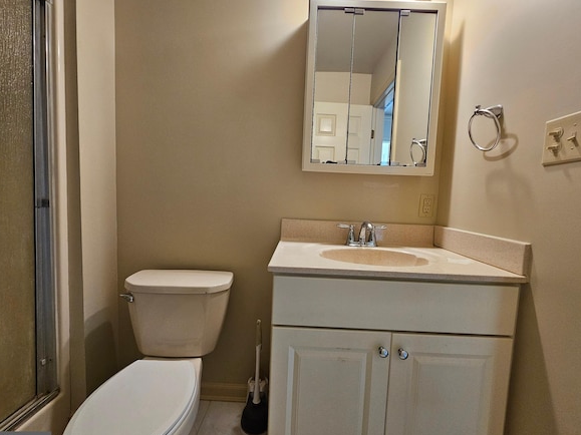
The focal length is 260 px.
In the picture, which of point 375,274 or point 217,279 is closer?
point 375,274

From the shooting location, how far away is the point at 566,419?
2.10 feet

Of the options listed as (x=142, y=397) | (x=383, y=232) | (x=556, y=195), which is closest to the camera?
(x=556, y=195)

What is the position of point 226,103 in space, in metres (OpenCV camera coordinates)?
(-0.29, -0.52, 1.22)

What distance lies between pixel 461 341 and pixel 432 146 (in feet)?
2.60

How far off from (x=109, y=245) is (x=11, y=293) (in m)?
0.34

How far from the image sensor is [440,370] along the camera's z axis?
0.79 meters

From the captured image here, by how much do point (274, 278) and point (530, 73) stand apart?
0.96m

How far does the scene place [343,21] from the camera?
1132mm

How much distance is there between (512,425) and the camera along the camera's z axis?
0.81m

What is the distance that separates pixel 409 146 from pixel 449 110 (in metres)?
0.24

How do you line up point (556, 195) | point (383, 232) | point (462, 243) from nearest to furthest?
point (556, 195)
point (462, 243)
point (383, 232)

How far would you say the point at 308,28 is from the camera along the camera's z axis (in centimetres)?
113

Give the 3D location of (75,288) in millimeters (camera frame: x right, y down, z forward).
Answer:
(-870, 286, 1085)

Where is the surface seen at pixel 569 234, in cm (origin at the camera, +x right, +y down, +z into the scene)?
(68, 4, 63)

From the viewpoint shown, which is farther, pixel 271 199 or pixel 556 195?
pixel 271 199

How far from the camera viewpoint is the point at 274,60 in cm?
120

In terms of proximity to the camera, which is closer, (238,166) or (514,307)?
(514,307)

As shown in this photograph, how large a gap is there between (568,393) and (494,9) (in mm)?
1188

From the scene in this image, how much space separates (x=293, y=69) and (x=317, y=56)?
0.12m

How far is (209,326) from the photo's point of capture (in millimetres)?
1078

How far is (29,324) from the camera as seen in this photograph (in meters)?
1.03

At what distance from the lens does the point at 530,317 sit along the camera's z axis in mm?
752
